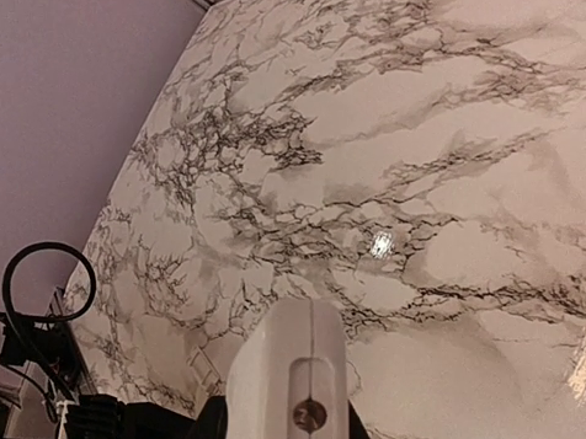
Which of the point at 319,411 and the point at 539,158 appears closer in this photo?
the point at 319,411

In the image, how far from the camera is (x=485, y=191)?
0.851 ft

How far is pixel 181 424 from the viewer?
24.9 centimetres

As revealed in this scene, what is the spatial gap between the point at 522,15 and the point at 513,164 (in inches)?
5.29

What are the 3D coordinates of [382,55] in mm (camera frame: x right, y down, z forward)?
(87, -155, 379)

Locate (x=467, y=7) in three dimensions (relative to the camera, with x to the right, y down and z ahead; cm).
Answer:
(15.7, -18.4, 32.2)

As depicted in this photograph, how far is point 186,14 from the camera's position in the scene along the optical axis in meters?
0.880

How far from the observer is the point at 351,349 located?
11.29 inches

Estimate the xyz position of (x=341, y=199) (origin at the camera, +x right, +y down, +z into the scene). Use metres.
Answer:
(0.040, -0.016, 0.348)

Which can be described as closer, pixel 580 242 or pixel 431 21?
pixel 580 242

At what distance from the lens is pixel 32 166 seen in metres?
0.735

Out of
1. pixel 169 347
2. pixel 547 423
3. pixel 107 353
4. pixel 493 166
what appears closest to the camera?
pixel 547 423

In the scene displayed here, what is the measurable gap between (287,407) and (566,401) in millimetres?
195

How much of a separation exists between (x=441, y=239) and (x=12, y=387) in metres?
0.982

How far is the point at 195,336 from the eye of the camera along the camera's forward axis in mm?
415

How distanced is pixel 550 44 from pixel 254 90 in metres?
0.365

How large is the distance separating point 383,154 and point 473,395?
0.645ft

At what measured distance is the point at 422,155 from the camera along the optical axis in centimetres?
30.6

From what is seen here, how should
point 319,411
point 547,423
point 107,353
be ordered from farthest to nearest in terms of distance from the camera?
point 107,353
point 547,423
point 319,411

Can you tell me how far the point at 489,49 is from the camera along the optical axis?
0.292m

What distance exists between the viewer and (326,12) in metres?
0.478

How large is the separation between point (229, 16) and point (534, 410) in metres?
0.747

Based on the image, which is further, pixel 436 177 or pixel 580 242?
pixel 436 177
